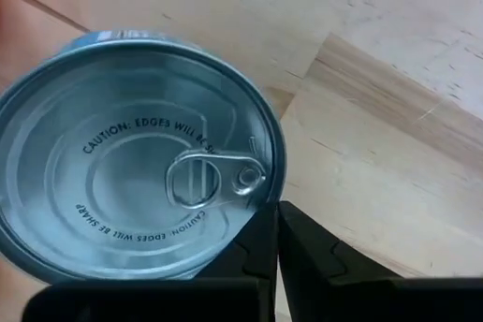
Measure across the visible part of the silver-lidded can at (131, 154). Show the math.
Real size ≈ 10.9 cm
Opposite edges: (13, 262), (229, 65)
Apparent size = √((229 - 13)² + (262 - 65)²) = 292 px
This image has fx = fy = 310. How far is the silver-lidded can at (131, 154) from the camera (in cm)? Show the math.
Distance = focal length · real size / apparent size = 310 · 10.9 / 292 = 11.6 cm
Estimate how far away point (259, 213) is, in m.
0.092
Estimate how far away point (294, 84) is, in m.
0.122
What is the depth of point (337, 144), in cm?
12.9
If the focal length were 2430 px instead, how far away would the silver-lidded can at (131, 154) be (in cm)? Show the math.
Distance = focal length · real size / apparent size = 2430 · 10.9 / 292 = 90.7 cm
